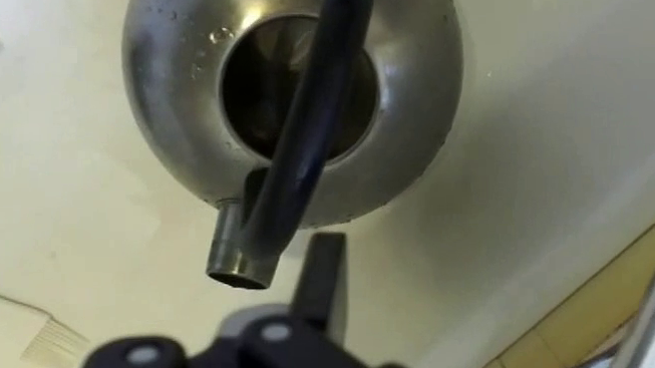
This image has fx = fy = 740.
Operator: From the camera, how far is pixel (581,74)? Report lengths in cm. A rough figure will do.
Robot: 47
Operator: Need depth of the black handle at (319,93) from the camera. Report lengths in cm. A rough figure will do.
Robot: 25
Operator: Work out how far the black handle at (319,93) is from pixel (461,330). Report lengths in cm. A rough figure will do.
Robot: 19
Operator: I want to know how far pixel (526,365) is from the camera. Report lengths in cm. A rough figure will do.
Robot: 37
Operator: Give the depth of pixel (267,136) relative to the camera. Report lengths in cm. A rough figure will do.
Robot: 36
